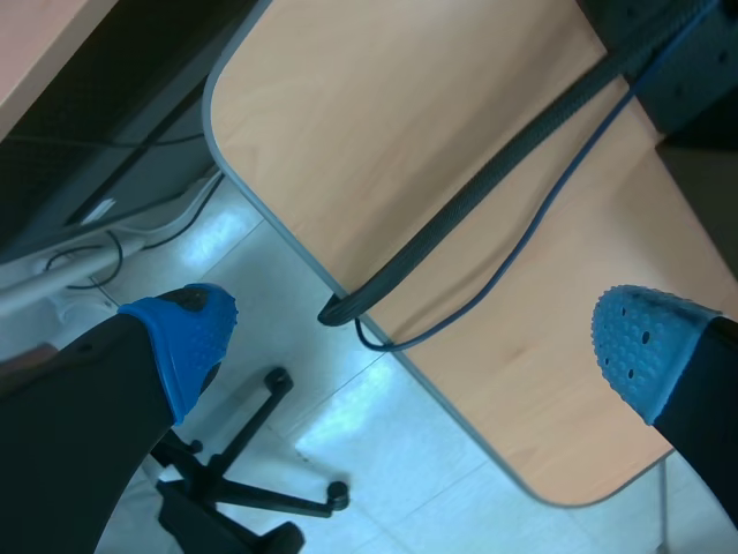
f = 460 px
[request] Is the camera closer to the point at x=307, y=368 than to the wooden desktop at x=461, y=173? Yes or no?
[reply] no
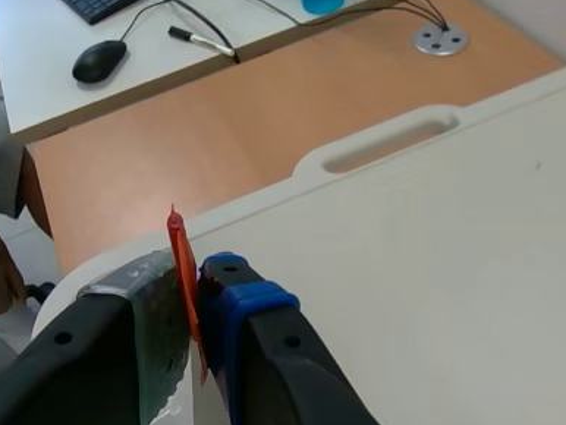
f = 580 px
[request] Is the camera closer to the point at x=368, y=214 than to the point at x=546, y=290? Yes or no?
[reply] no
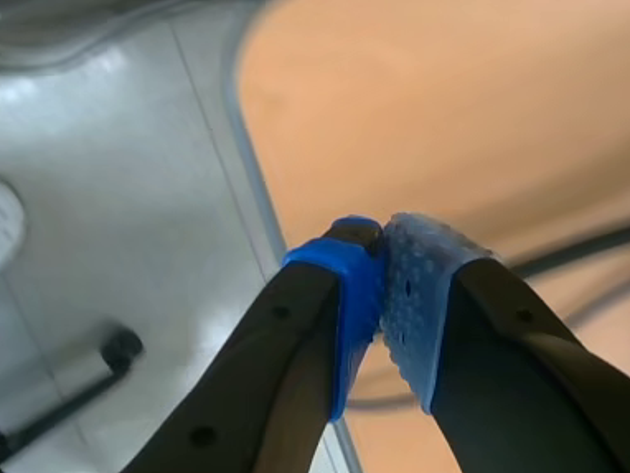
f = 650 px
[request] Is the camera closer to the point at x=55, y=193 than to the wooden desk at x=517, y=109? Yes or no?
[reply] no
